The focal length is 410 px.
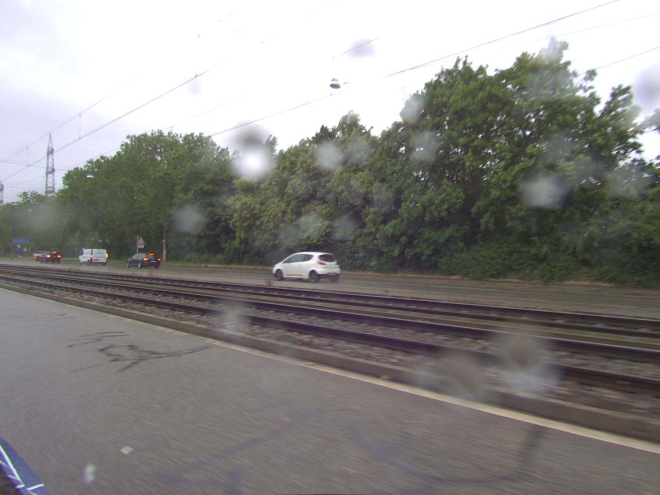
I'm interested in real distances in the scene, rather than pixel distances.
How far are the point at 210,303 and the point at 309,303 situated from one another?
122 inches

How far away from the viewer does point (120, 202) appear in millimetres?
58037

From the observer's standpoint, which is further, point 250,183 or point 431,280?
point 250,183

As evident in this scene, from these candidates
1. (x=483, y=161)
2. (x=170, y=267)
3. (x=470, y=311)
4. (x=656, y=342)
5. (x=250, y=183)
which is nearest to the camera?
(x=656, y=342)

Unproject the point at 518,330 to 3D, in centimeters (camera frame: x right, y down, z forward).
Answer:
(344, 147, 754)

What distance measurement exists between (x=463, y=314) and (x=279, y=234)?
1096 inches

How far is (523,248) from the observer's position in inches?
831

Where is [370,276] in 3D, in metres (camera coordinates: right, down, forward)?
(2.78, 1.92, 28.47)

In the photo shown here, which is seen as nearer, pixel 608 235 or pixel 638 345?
pixel 638 345

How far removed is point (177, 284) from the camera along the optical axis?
66.4 feet

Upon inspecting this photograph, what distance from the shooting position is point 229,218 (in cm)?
4129

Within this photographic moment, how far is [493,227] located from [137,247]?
4679 cm

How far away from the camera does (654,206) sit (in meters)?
17.6

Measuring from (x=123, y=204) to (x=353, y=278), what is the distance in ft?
170

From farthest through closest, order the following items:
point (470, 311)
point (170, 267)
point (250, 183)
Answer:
point (170, 267) → point (250, 183) → point (470, 311)

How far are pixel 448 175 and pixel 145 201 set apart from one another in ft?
125

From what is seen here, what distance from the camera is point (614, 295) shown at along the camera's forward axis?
1827 cm

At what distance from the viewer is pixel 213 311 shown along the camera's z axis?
36.0ft

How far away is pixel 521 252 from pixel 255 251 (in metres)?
23.6

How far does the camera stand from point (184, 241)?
163ft

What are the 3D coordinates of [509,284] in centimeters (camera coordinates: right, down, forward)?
(933, 186, 2148)

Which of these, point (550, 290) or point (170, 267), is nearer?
point (550, 290)

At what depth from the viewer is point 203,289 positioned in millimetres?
17036
